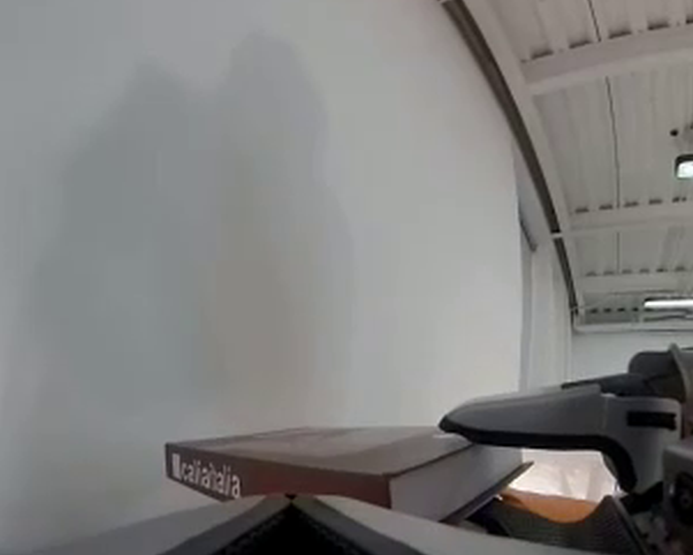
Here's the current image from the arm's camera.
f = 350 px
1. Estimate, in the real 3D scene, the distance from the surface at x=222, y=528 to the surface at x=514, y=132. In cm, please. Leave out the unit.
275.0
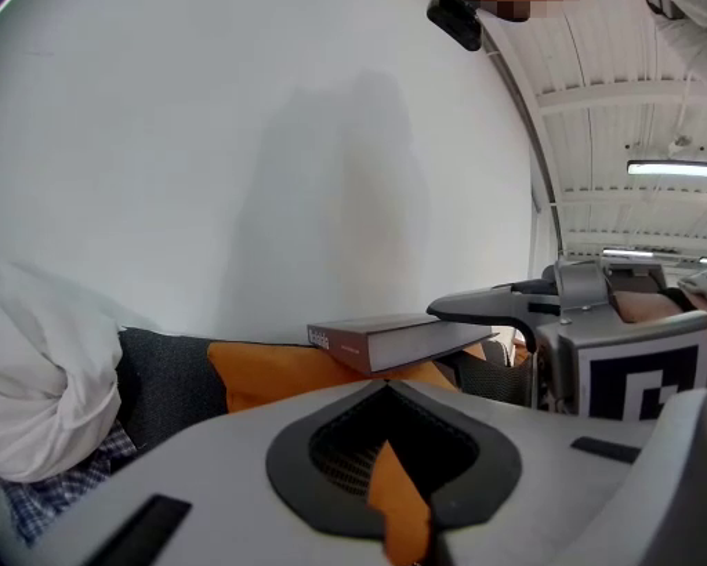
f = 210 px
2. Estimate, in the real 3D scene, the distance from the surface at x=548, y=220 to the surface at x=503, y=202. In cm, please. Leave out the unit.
264.0
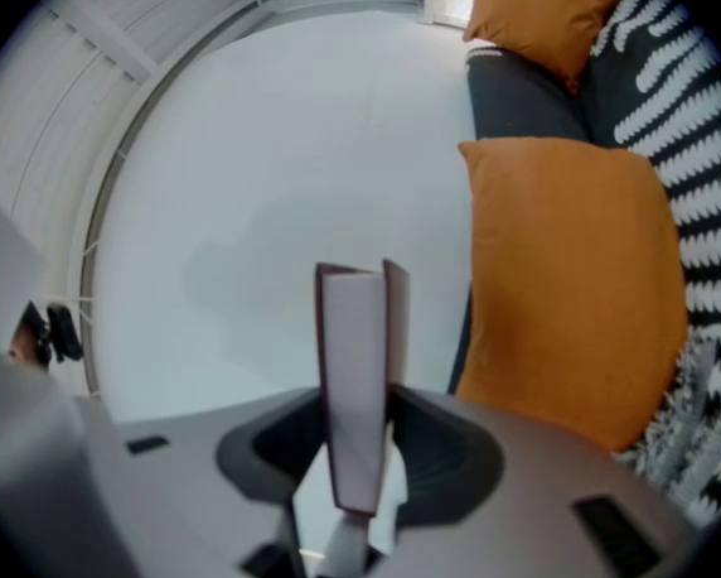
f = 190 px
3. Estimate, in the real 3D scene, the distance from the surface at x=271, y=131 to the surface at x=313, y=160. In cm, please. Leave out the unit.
20.7
